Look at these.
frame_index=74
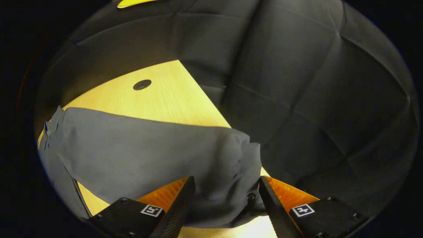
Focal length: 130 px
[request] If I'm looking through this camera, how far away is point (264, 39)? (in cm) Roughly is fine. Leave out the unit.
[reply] 33
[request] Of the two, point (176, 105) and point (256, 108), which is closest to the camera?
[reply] point (176, 105)
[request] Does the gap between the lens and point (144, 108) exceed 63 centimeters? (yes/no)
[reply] no
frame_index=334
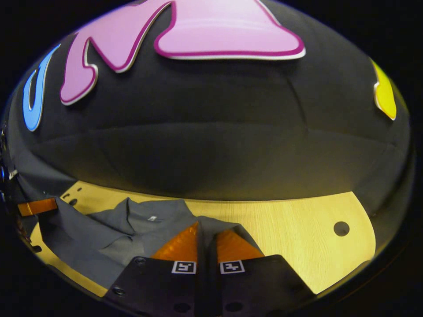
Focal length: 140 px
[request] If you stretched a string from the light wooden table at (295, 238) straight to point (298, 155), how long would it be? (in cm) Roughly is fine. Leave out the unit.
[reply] 20
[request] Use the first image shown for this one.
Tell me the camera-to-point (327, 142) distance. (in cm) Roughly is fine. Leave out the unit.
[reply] 34
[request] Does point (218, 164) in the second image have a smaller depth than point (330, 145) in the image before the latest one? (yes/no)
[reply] yes
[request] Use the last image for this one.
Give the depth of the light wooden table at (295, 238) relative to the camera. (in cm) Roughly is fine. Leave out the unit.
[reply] 22
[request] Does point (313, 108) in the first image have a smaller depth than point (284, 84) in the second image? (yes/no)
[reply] no
